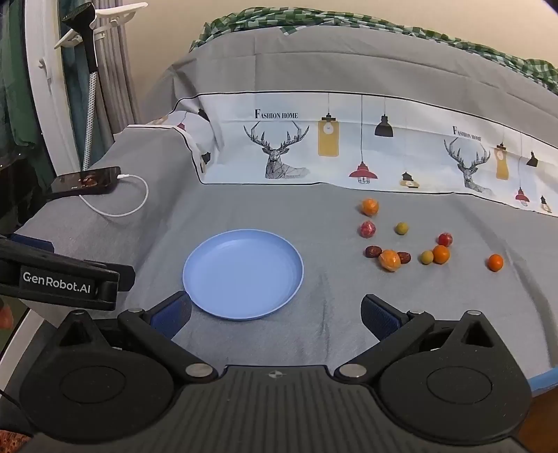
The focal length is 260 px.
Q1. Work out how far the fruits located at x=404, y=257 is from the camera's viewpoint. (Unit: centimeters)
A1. Close to 43.9 cm.

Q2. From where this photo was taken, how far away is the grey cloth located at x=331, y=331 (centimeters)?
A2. Its depth is about 35.0 cm.

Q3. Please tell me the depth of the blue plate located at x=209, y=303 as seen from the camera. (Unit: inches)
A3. The depth is 15.4 in.

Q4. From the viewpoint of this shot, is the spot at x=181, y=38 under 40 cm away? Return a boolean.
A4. False

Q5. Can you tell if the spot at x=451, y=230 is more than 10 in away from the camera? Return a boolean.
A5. True

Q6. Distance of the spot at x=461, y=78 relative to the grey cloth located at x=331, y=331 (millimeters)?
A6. It's about 821 mm.

